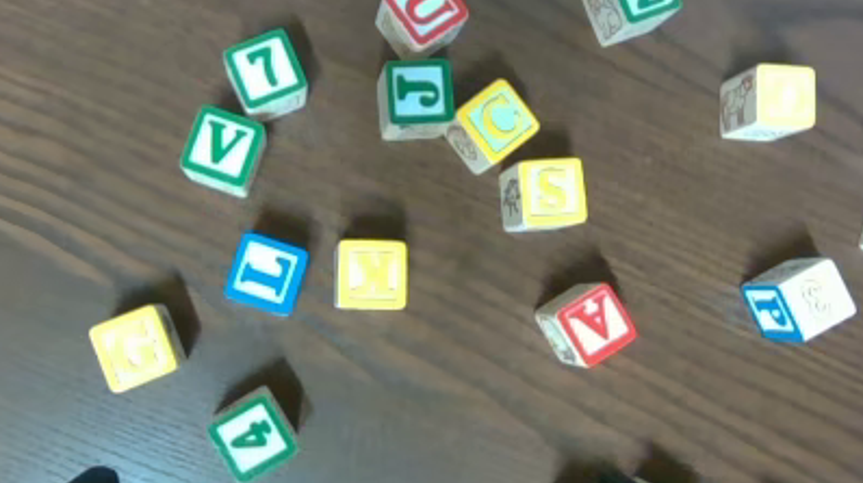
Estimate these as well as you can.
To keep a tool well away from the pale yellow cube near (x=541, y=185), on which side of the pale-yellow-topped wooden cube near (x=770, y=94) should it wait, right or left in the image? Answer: right
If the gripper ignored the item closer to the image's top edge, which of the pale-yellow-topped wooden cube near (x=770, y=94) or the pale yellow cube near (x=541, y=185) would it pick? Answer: the pale yellow cube
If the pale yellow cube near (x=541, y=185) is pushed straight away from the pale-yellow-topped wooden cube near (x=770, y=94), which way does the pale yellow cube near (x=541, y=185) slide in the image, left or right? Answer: left
